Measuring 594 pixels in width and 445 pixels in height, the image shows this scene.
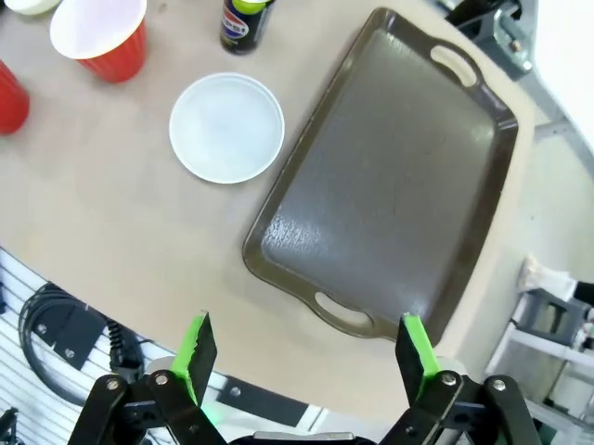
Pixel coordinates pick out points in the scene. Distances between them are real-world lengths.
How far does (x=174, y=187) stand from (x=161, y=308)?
135mm

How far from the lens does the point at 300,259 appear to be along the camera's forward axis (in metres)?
0.38

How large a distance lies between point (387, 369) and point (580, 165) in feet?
7.35

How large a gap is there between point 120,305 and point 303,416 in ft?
1.25

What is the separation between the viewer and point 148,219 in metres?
0.34

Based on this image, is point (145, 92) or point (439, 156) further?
point (439, 156)

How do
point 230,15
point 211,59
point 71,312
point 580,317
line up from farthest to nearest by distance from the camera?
point 580,317
point 71,312
point 211,59
point 230,15

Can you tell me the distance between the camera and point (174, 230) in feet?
1.15

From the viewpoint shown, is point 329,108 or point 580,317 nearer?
point 329,108

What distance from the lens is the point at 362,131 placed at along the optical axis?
394 mm

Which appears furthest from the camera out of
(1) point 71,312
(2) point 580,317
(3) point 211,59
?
(2) point 580,317

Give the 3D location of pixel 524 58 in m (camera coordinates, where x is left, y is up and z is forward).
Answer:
(-0.991, 0.759, 1.125)

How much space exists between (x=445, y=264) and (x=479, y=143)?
18.8 cm

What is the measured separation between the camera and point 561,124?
69.8 centimetres

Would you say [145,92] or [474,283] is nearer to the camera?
[145,92]

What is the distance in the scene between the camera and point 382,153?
401 millimetres

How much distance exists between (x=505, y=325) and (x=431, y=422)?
185.6 cm

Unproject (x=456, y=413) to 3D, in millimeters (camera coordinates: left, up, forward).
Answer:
(-47, -56, 85)

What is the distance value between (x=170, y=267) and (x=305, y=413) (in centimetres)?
37.3

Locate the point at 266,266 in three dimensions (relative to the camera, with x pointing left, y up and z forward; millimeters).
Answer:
(38, -40, 365)

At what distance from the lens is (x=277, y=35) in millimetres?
367

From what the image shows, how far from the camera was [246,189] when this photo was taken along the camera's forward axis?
0.37 meters

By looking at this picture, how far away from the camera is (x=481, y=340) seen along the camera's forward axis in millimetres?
1496
